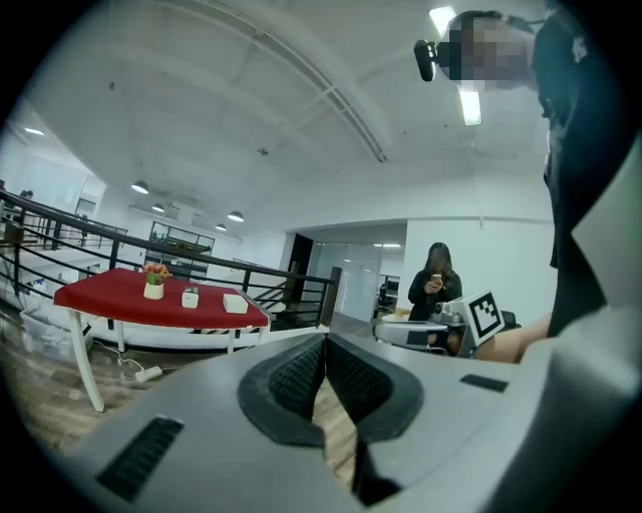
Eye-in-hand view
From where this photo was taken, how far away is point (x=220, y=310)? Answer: That's 0.774m.
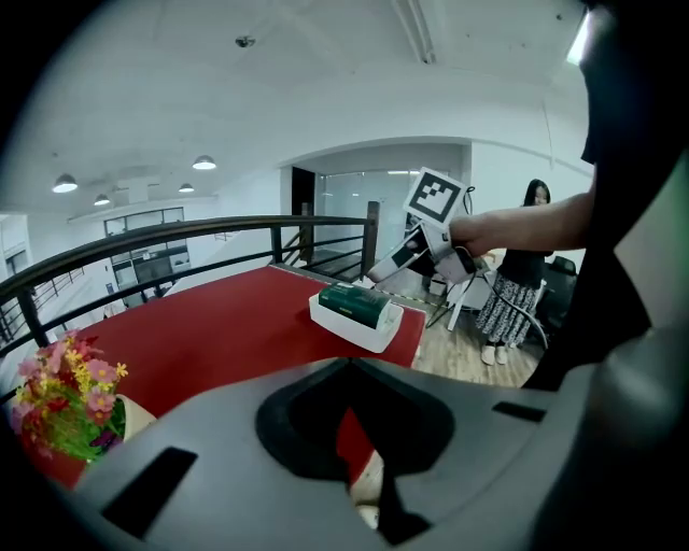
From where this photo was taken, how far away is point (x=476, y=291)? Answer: That's 1.568m.
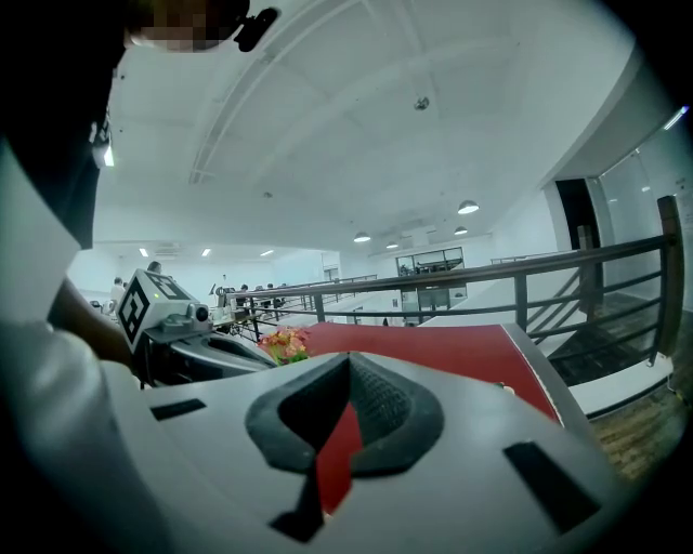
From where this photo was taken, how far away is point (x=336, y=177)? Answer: That's 3.783m.
